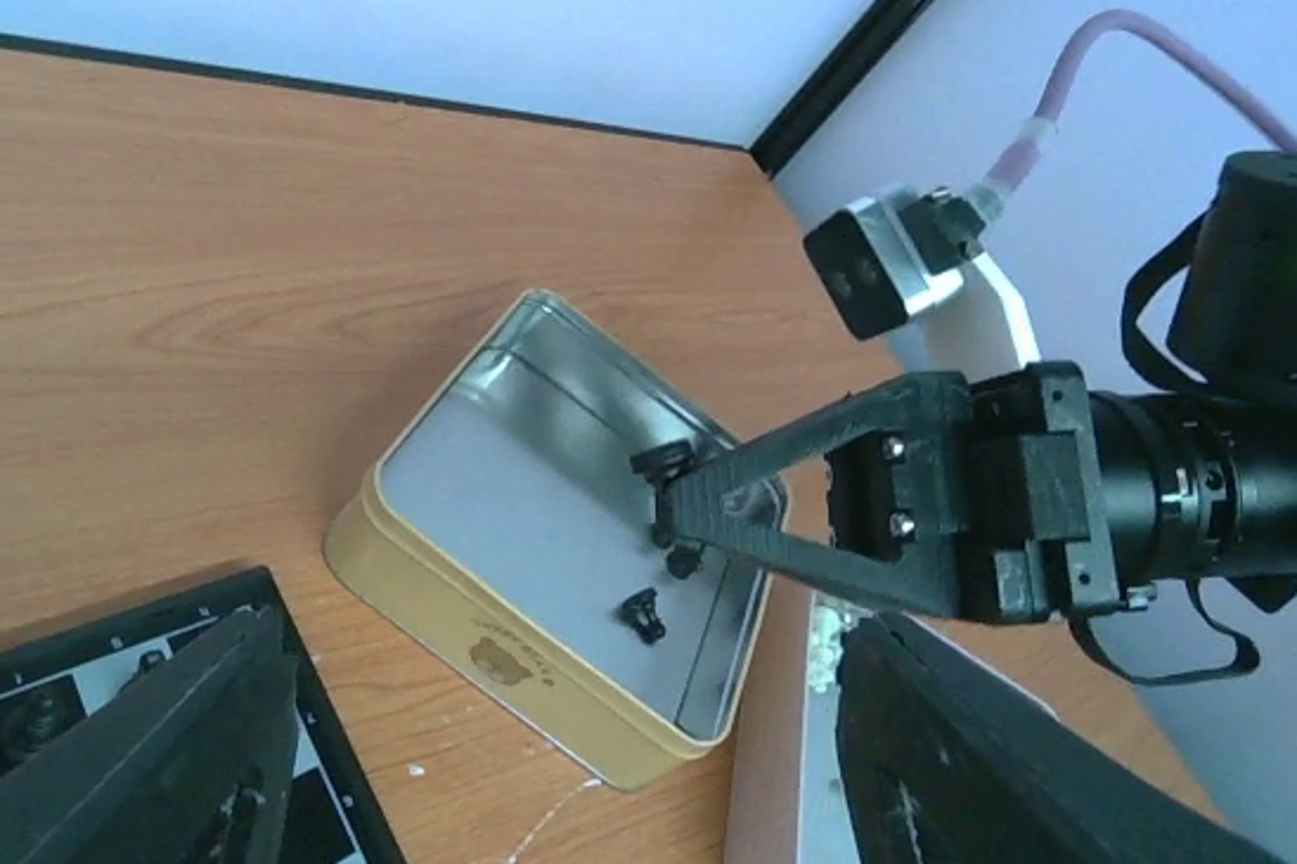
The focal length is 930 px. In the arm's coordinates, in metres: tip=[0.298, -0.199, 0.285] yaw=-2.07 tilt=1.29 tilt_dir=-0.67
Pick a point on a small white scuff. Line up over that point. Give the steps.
Small white scuff: pixel (592, 782)
Where the gripper would land: below the picture
Offset right in the picture ≈ 0.168 m
Offset up in the picture ≈ 0.111 m
Picture right, in the arm's axes = (cos(yaw), sin(yaw)) = (cos(-2.07), sin(-2.07)) = (-0.479, -0.878)
Picture up, in the arm's axes = (-sin(yaw), cos(yaw)) = (0.878, -0.479)
Move = offset right * picture right + offset up * picture up = 0.168 * (-0.479, -0.878) + 0.111 * (0.878, -0.479) = (0.017, -0.201) m
New position = tip + move = (0.298, -0.199) + (0.017, -0.201) = (0.315, -0.400) m
Length of the move = sqrt(0.017^2 + (-0.201)^2) = 0.202 m
Lined up to begin with (within 0.02 m)? 0.202 >= 0.02, so no
